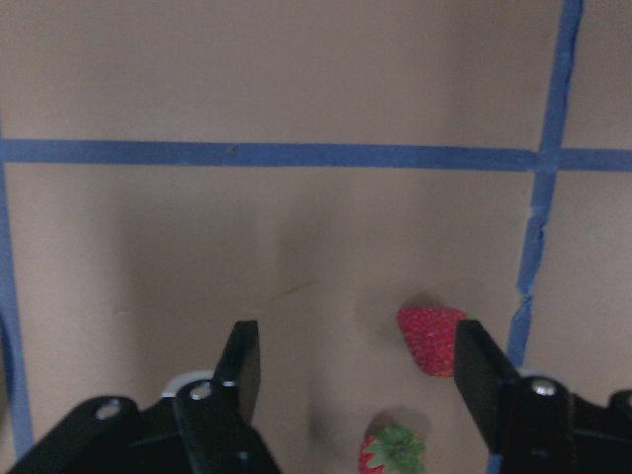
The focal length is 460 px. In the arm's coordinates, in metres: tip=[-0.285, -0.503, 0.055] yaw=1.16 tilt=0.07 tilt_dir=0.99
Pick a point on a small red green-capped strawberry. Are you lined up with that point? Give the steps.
Small red green-capped strawberry: pixel (393, 451)
Going straight down, the gripper lands at: (343, 293)
Offset right in the image: about 0.021 m
Offset up in the image: about -0.073 m
Image right, in the arm's axes = (cos(yaw), sin(yaw)) = (cos(1.16), sin(1.16)) = (0.399, 0.917)
Image up, in the arm's axes = (-sin(yaw), cos(yaw)) = (-0.917, 0.399)
Move = offset right * image right + offset up * image up = 0.021 * (0.399, 0.917) + (-0.073) * (-0.917, 0.399) = (0.075, -0.010) m
Goal = tip + move = (-0.285, -0.503) + (0.075, -0.010) = (-0.210, -0.513) m
Length of the move = sqrt(0.075^2 + (-0.010)^2) = 0.076 m
Lined up (within 0.02 m)? 0.076 >= 0.02, so no
